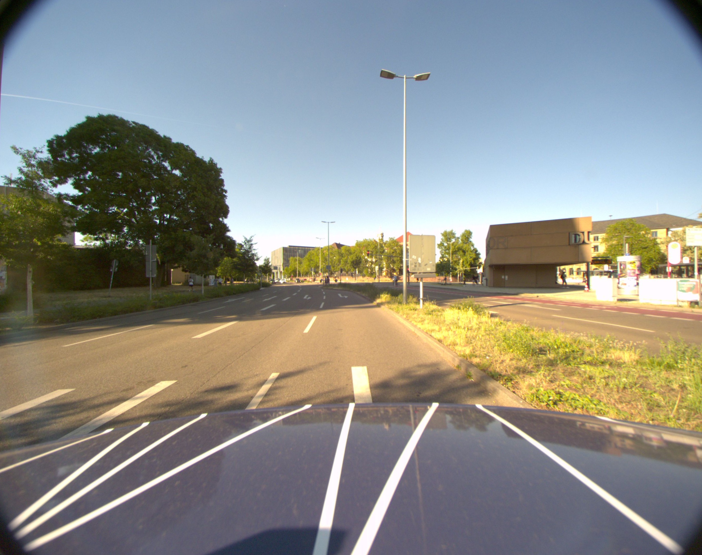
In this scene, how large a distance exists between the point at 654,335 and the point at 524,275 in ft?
89.9

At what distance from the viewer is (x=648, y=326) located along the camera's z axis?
7750 millimetres

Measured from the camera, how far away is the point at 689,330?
23.5 feet

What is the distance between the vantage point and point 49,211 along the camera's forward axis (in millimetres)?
8405

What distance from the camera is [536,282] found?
30298 millimetres

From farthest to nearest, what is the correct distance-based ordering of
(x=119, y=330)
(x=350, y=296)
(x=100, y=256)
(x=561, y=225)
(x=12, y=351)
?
(x=100, y=256)
(x=561, y=225)
(x=350, y=296)
(x=119, y=330)
(x=12, y=351)

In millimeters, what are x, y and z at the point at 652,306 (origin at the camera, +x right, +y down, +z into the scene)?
(14262, 1252, 11733)

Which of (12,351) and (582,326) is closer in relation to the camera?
(12,351)

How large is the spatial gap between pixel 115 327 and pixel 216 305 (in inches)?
311

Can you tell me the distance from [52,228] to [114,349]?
6343mm

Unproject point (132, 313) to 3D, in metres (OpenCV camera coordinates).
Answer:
(-11.04, 1.65, 12.39)

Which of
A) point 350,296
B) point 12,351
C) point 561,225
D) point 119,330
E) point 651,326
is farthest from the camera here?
point 561,225

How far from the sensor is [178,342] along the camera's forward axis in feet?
22.7

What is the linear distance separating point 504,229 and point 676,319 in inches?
863

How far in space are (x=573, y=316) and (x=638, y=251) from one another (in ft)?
341

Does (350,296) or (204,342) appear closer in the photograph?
(204,342)

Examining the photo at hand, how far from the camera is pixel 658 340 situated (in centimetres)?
631

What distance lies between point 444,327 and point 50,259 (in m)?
14.0

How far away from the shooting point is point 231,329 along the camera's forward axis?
28.0 ft

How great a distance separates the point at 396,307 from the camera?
11976mm

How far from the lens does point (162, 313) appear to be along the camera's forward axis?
13496mm

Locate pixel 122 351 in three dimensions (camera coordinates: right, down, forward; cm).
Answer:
(-581, 179, 622)

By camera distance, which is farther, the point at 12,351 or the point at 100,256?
the point at 100,256
